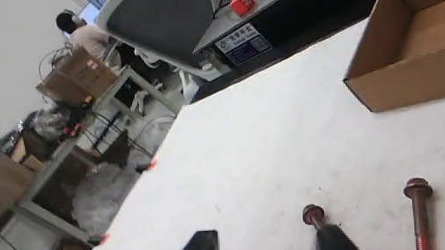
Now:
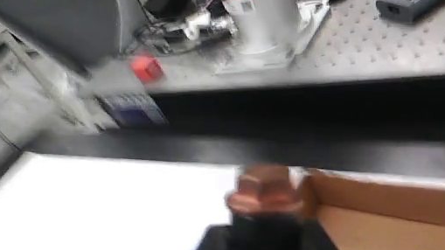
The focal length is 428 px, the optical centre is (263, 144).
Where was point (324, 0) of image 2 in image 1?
out of view
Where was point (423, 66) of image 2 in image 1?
out of view
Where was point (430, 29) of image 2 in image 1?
out of view
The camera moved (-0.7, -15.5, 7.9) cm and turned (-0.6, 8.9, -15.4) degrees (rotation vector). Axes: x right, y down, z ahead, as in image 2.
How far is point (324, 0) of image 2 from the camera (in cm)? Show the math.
Match in image 1: out of view, so can't triangulate
Estimated depth ≈ 77.4 cm
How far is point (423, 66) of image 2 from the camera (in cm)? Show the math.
Match in image 1: out of view, so can't triangulate
Estimated depth ≈ 52.3 cm
